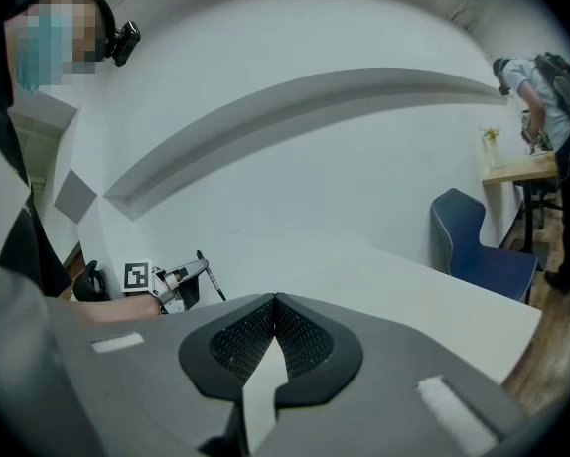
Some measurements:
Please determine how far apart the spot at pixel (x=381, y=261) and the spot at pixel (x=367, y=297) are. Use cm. 17.0 centimeters
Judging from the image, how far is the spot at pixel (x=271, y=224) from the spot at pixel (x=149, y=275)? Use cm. 45.1 centimeters
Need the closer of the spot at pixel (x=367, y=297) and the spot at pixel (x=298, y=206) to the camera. the spot at pixel (x=367, y=297)
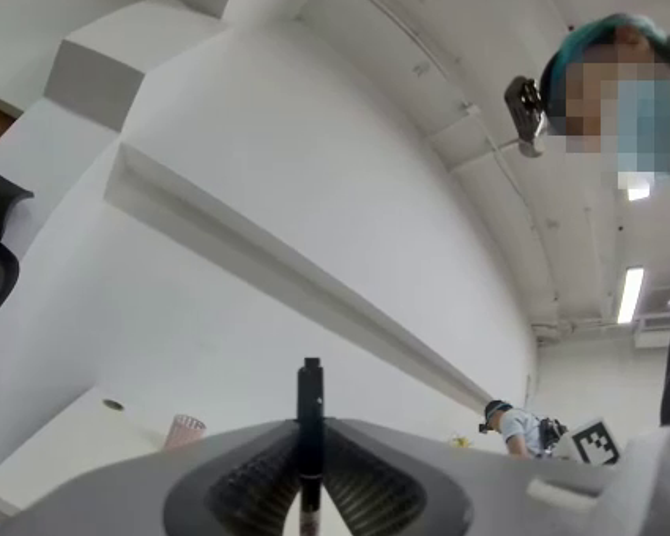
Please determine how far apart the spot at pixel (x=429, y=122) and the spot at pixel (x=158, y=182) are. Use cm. 191.7 centimeters
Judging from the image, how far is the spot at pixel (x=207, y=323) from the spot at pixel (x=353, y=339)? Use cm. 67.9 centimeters
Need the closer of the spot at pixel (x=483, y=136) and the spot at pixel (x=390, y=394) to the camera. the spot at pixel (x=390, y=394)
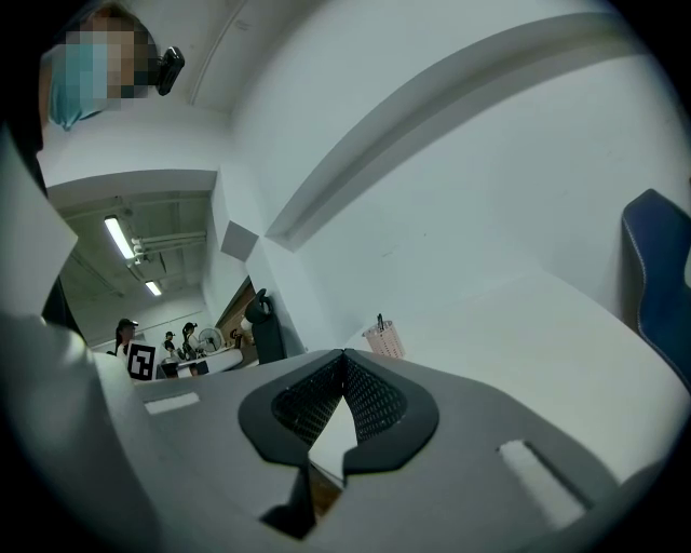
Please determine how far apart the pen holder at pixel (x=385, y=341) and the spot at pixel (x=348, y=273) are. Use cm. 46.2 centimeters
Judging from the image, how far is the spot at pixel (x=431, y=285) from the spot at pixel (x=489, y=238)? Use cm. 26.6 centimeters
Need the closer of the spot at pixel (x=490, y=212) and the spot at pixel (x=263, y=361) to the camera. the spot at pixel (x=490, y=212)
